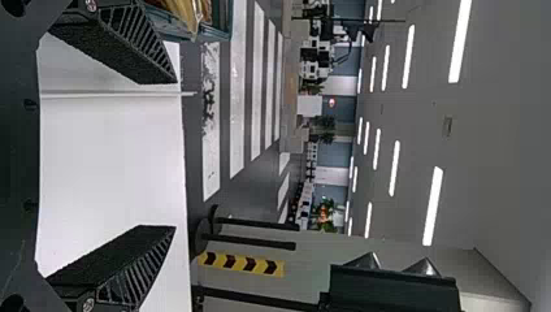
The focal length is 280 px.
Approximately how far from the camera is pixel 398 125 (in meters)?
6.272

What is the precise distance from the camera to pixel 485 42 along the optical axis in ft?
9.877

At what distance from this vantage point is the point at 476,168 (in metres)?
2.988

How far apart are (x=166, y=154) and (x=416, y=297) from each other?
5.392 ft

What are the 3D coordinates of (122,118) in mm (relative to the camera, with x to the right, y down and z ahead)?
(-250, -59, 459)

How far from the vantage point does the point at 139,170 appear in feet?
1.680

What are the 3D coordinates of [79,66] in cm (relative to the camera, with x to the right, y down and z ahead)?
(-26.5, -11.9, 37.8)

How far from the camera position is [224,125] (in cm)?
301.7

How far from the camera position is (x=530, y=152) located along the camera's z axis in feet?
7.337

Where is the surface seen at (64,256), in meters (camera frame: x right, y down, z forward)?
(-0.282, 0.136, 0.372)

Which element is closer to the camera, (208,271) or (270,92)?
(208,271)

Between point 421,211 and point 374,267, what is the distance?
10.267ft

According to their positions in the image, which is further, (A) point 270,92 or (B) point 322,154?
(B) point 322,154

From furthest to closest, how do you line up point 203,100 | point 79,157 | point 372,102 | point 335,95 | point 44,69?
point 335,95, point 372,102, point 203,100, point 79,157, point 44,69

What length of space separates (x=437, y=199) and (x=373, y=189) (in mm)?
4519

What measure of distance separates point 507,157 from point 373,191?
233.96 inches

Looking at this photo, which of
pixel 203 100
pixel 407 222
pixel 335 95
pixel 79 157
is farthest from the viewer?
pixel 335 95

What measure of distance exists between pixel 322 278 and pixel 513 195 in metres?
1.778

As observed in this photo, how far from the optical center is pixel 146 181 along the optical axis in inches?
20.91

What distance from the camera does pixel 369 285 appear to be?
5.393ft

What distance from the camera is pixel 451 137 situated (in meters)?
3.609

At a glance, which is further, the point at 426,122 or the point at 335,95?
the point at 335,95

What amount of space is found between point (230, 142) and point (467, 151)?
2.707 meters
